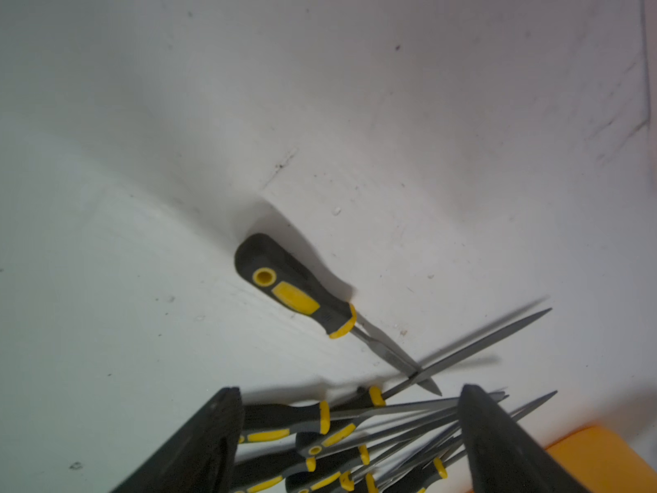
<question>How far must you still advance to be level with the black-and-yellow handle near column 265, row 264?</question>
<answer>Estimated 2.2 centimetres.</answer>
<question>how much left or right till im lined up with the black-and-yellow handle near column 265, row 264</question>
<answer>Maybe 3.1 centimetres to the left.</answer>
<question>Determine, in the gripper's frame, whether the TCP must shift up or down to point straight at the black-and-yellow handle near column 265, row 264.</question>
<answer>Go up.</answer>
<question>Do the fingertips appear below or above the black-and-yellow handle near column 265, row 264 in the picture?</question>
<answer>The fingertips appear below the black-and-yellow handle near column 265, row 264 in the picture.</answer>
